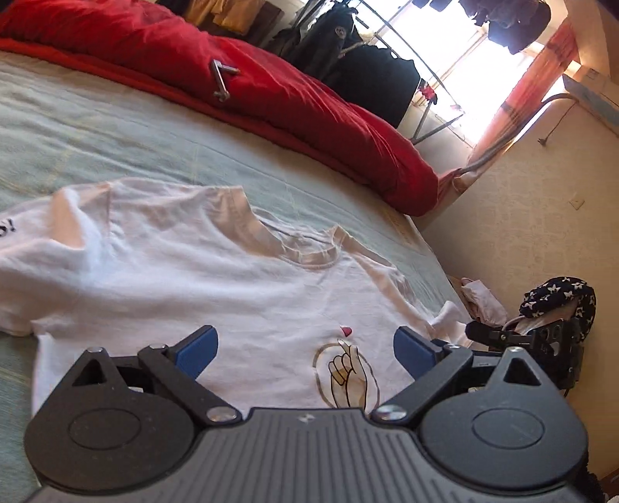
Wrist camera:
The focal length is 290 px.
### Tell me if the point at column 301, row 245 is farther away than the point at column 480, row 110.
no

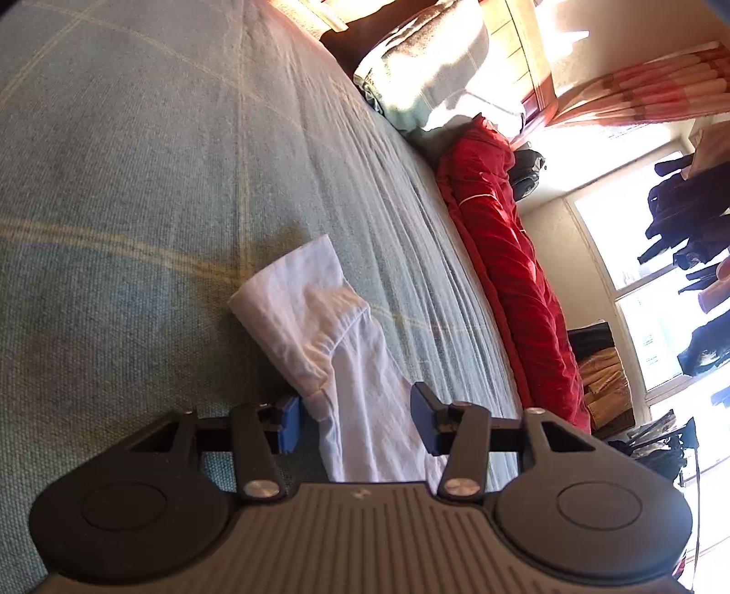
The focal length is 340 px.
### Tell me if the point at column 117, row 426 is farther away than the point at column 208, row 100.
no

